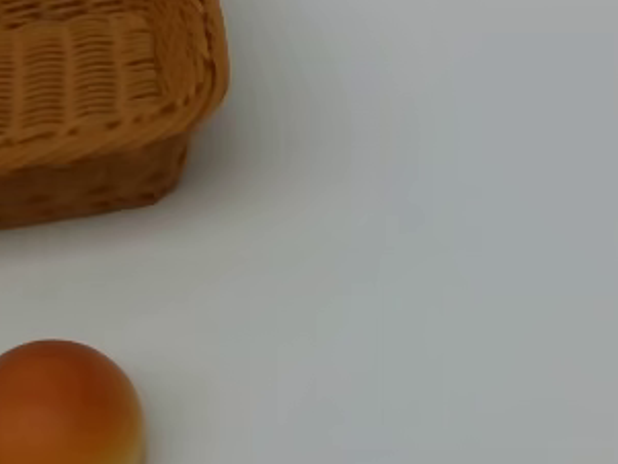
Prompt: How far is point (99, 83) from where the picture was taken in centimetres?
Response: 59.5

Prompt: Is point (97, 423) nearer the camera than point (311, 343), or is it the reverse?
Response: point (97, 423)

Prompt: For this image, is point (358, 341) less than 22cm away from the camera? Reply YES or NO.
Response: NO

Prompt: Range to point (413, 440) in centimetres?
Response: 44.8

